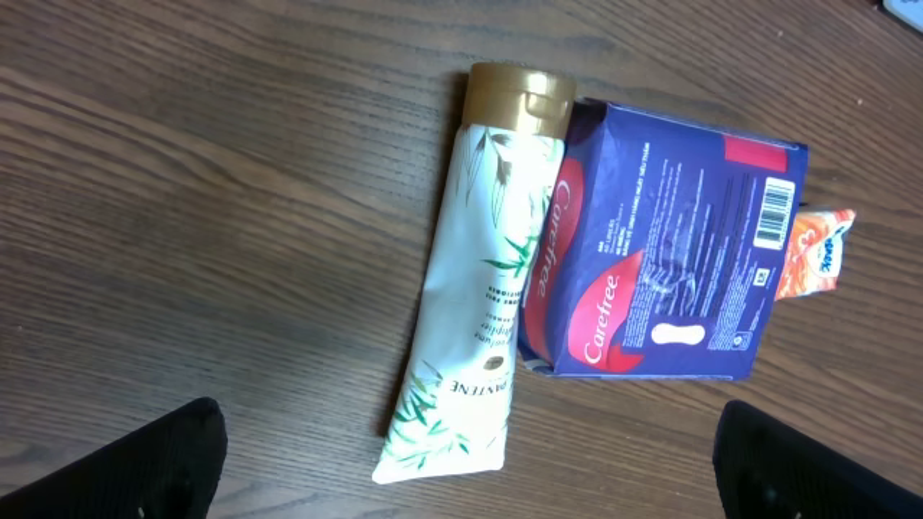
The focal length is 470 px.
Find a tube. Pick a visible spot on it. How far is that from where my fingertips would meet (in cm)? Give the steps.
Where the fingertips would meet: at (458, 427), depth: about 9.5 cm
Tube: at (447, 431), depth: about 23.0 cm
Forward = object depth - fingertip depth = 23.0 - 9.5 = 13.5 cm
Right of the fingertips: about -0.7 cm
Down from the fingertips: about 5.0 cm
Distance = sqrt(forward^2 + right^2 + down^2) = sqrt(13.5^2 + (-0.7)^2 + 5.0^2) = 14.4 cm
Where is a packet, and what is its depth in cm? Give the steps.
Position in the image: (649, 297)
Opposite edges: (629, 377), (692, 122)
Apparent span = sqrt((692 - 629)^2 + (377 - 122)^2) = 263 px
Physical span: about 11.8 cm
Depth = focal length * physical span / apparent span = 470 * 11.8 / 263 = 21.1 cm
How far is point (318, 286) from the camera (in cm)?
23.2
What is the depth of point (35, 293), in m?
0.204
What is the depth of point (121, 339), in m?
0.216
